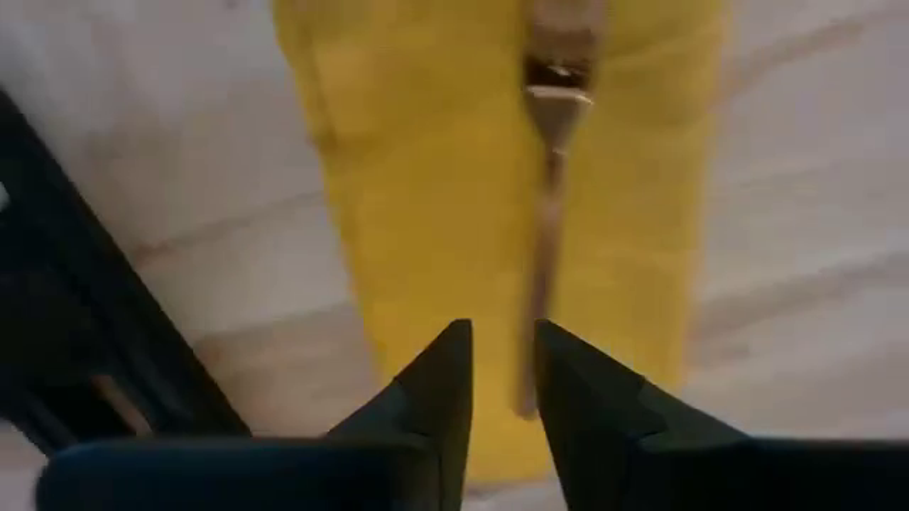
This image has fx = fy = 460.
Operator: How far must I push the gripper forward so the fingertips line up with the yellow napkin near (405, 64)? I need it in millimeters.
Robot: 56
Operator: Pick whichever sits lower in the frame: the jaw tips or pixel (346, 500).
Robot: pixel (346, 500)
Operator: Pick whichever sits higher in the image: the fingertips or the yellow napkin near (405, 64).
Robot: the yellow napkin near (405, 64)
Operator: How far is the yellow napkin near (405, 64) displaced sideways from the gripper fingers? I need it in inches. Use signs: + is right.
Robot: -1.0
